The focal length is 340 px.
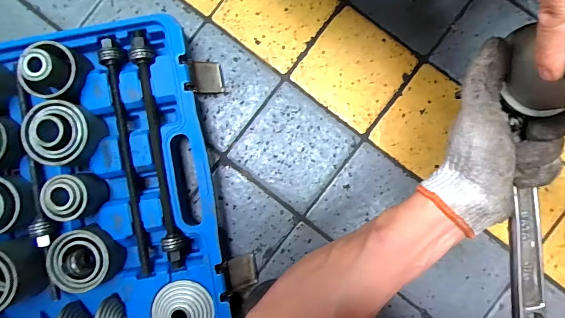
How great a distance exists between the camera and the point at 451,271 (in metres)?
0.524

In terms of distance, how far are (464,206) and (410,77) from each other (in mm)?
297

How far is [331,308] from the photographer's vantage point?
11.96 inches

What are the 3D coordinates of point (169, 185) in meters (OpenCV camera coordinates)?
(-0.159, 0.037, 0.480)

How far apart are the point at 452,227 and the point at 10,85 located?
577mm

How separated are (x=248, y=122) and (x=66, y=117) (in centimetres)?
25.2

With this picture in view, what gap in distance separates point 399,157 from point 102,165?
1.472 ft

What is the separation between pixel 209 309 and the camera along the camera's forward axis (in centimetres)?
48.4

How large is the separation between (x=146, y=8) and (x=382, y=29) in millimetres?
369

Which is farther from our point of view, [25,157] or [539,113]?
[25,157]

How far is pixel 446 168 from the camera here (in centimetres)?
30.6

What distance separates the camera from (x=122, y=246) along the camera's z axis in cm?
50.1

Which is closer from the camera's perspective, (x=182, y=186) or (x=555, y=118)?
(x=555, y=118)

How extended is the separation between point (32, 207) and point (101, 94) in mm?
188

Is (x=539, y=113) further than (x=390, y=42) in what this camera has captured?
No

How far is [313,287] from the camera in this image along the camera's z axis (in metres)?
0.313

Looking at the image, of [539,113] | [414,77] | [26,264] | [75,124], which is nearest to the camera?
[539,113]

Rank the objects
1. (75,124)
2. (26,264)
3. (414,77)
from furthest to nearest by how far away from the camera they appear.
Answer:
(414,77), (75,124), (26,264)

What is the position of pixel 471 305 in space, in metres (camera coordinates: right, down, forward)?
(0.287, 0.222, 0.521)

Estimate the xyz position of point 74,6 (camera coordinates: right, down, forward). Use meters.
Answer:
(-0.328, -0.240, 0.542)

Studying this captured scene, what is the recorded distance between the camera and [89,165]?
0.519 meters

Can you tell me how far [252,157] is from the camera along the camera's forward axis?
0.538 metres

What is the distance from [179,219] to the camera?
1.582 feet
